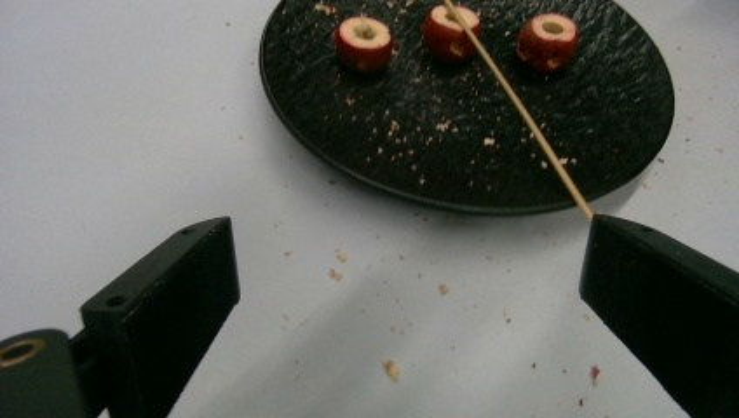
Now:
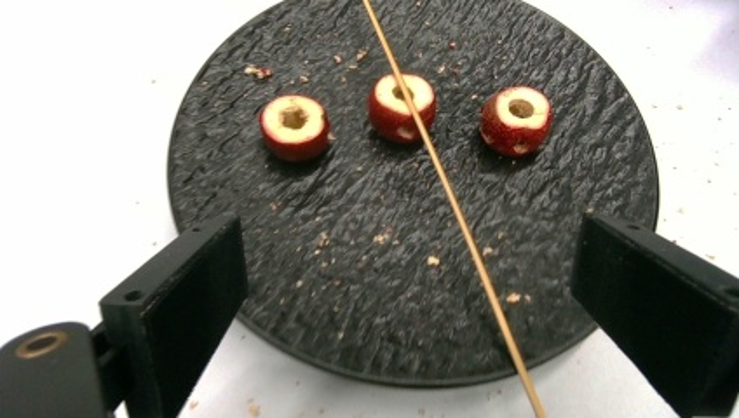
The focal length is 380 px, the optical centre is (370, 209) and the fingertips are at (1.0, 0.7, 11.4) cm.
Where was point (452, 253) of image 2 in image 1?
[504, 137]
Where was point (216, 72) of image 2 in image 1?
[293, 4]
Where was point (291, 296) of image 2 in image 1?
[375, 157]
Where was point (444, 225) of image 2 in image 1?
[494, 120]
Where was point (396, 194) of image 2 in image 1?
[450, 98]
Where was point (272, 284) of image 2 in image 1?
[357, 150]
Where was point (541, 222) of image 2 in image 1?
[575, 116]
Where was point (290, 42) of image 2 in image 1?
out of view
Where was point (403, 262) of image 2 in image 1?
[463, 142]
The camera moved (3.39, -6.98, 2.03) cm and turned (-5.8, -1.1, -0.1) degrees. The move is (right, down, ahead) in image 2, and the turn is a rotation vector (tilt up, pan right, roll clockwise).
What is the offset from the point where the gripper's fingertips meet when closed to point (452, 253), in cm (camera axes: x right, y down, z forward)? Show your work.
In image 1: (504, 137)
Lens distortion: small
Without the rotation = (504, 137) rotated by (5.8, 1.1, 0.1) degrees = (516, 96)
Parallax in y = 96 - 253 = -157 px
Pixels from centre = 96 - 209 = -113 px
Depth = (focal length * move down - pixels from centre * move ahead) / parallax = (380 * (-6.98) - (-113) * 2.03) / (-157) = (-2652.4 - (-229.39)) / (-157) = -2423.01 / (-157) = 15.4 cm
Right of the camera = (x - centre x) * depth / focal length = (452 - 370) * 15.4 / 380 = 3.3 cm
Down from the camera = (y - centre y) * depth / focal length = (253 - 209) * 15.4 / 380 = 1.8 cm
From the fingertips = (right, down, depth) - fingertips = (3.3, 1.8, 15.4) - (1.0, 0.7, 11.4) = (2.3, 1.1, 4.0) cm
Between the fingers? no
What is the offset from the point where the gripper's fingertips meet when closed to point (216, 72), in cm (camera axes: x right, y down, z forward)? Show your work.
In image 1: (293, 4)
Lens distortion: small
Without the rotation = (293, 4) rotated by (5.8, 1.1, 0.1) degrees = (296, -48)
Parallax in y = -48 - 72 = -120 px
Pixels from centre = -48 - 209 = -257 px
Depth = (focal length * move down - pixels from centre * move ahead) / parallax = (380 * (-6.98) - (-257) * 2.03) / (-120) = (-2652.4 - (-521.71)) / (-120) = -2130.69 / (-120) = 17.8 cm
Right of the camera = (x - centre x) * depth / focal length = (216 - 370) * 17.8 / 380 = -7.2 cm
Down from the camera = (y - centre y) * depth / focal length = (72 - 209) * 17.8 / 380 = -6.4 cm
From the fingertips = (right, down, depth) - fingertips = (-7.2, -6.4, 17.8) - (1.0, 0.7, 11.4) = (-8.2, -7.1, 6.4) cm
Between the fingers? no
